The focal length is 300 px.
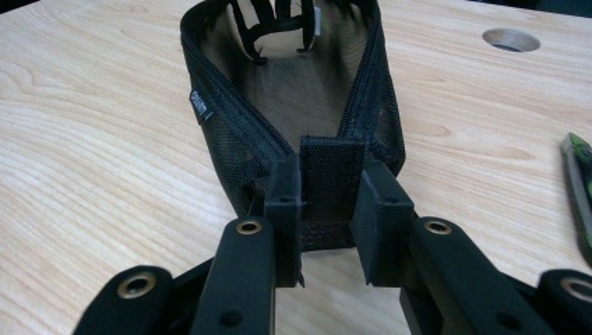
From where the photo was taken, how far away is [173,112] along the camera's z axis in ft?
0.766

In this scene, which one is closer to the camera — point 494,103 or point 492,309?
point 492,309

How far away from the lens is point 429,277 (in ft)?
0.202

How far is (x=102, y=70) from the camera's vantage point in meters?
0.280

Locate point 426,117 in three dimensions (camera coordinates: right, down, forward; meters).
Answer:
(0.095, -0.036, 0.220)

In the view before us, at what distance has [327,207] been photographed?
0.311 feet

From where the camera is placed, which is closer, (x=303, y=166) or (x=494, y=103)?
(x=303, y=166)

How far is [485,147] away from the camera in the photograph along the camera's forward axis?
19.8 cm

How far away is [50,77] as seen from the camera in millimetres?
275

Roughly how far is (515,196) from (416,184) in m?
0.055

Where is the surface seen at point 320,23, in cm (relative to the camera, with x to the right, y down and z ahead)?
(2.1, -12.0, 25.2)

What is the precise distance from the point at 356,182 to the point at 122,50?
31.3 cm

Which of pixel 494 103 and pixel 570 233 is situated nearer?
pixel 570 233

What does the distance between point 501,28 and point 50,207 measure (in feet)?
1.366

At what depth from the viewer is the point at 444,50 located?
28.4 cm

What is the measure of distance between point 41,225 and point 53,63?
203 mm

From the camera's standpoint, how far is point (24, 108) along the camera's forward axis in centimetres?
24.3
